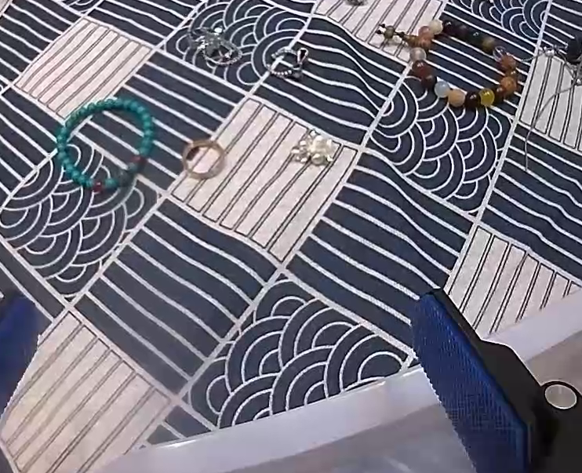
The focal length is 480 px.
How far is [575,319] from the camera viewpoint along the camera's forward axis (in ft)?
0.466

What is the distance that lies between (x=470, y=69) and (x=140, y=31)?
215 mm

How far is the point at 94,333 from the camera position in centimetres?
20.8

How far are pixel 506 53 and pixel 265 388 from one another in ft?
0.797

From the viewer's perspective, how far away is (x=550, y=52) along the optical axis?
28.1cm

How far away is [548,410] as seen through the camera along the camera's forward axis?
2.95 inches

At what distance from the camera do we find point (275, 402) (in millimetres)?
199

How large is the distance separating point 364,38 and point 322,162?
3.82 inches

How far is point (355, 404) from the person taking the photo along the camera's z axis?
13.5cm

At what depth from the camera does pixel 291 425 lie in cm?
13.3

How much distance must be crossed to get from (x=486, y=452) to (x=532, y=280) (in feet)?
0.530

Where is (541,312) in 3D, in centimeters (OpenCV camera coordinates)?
(8.3, 2.7, 14.3)

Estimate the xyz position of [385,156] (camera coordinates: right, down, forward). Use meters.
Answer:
(0.050, -0.041, 0.247)

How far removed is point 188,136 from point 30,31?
16.4cm

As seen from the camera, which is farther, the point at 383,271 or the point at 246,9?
the point at 246,9

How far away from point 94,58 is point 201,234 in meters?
0.149

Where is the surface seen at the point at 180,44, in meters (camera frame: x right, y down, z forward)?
(-0.068, -0.121, 0.282)

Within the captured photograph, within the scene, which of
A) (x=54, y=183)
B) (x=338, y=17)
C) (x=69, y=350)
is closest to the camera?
(x=69, y=350)

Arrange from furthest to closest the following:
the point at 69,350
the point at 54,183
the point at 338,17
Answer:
the point at 338,17, the point at 54,183, the point at 69,350

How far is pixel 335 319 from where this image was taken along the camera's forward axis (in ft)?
0.701

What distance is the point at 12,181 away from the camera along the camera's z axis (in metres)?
0.240

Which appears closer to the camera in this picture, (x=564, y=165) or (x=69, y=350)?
(x=69, y=350)

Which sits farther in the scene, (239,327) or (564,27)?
(564,27)
